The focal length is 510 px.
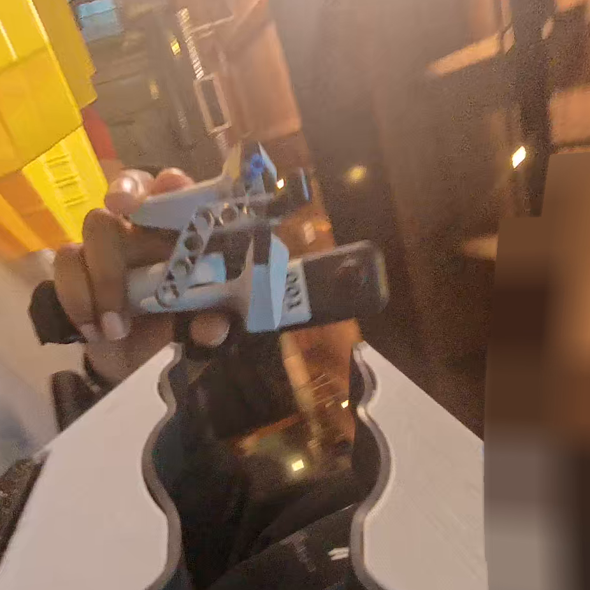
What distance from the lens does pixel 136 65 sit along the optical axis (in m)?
5.36

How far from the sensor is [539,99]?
9.970 feet

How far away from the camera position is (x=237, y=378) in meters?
2.75

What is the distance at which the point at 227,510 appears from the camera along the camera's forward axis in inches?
15.64

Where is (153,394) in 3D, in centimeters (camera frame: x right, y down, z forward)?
(-3.0, 2.2, 10.5)

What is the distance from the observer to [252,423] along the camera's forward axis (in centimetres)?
297.4

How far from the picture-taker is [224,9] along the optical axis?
557.2cm

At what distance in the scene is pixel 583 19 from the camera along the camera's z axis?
9.138ft

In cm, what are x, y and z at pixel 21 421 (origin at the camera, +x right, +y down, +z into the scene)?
(-16.1, 7.8, 28.7)

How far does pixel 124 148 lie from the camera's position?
5257 millimetres

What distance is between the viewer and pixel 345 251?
33.5 cm
